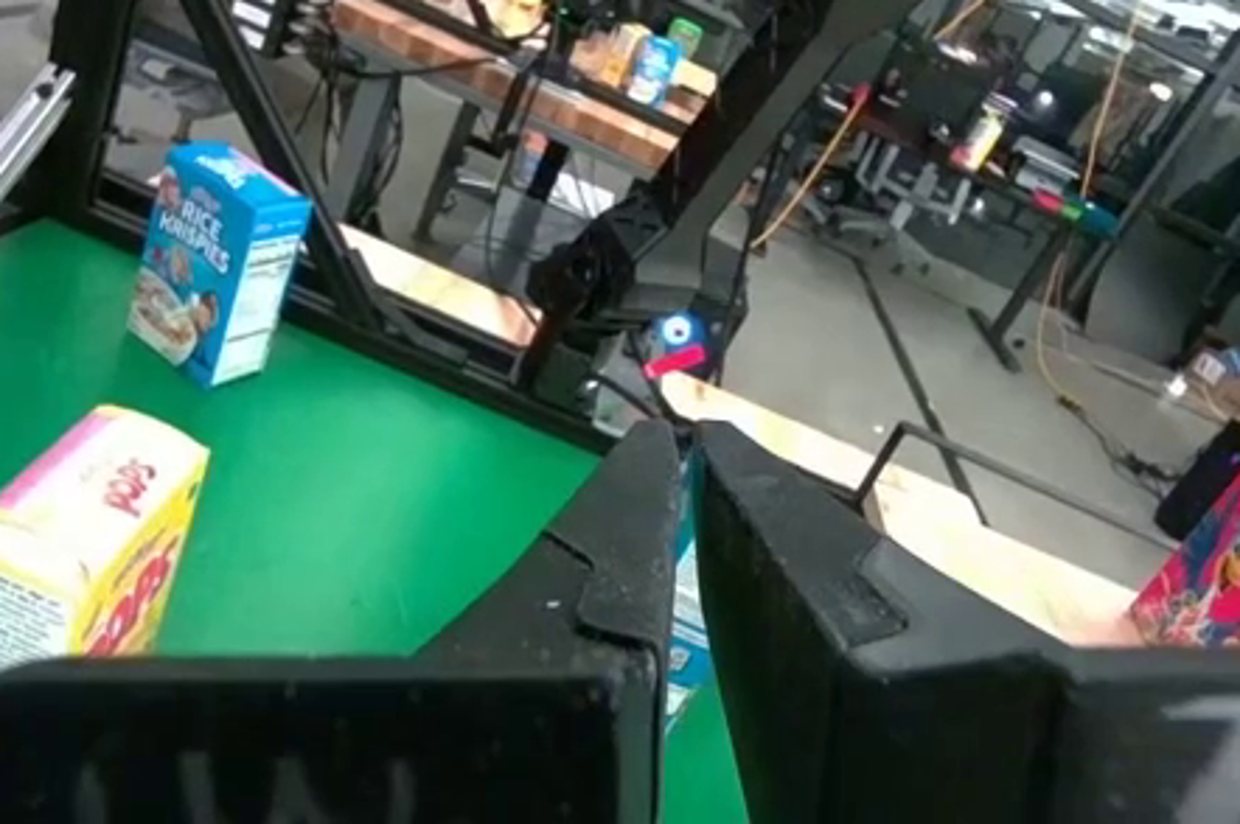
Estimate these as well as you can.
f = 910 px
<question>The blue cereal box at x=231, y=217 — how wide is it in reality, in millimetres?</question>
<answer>81 millimetres</answer>
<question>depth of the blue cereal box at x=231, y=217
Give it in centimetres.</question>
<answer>49.1 centimetres</answer>
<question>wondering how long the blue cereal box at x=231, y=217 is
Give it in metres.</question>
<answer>0.128 metres</answer>
